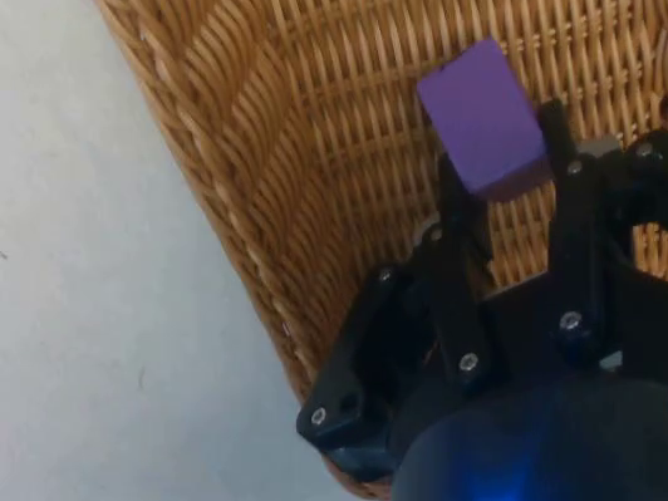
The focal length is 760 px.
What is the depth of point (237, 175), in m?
0.233
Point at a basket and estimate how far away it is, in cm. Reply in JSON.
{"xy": [278, 69], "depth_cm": 25.9}
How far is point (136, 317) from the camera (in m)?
0.342
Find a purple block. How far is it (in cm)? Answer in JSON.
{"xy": [481, 111], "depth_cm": 23.7}
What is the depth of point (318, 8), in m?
0.254
